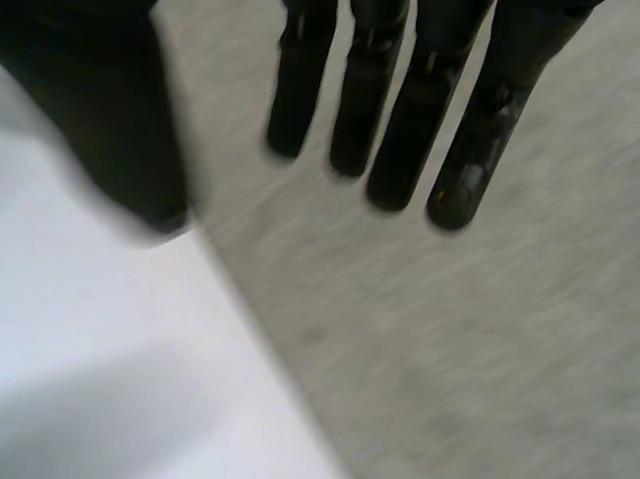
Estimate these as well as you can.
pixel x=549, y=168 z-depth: 532 mm.
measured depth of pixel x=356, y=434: 596 mm.
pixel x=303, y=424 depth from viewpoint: 608 mm.
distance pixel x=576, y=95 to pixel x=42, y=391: 618 mm.
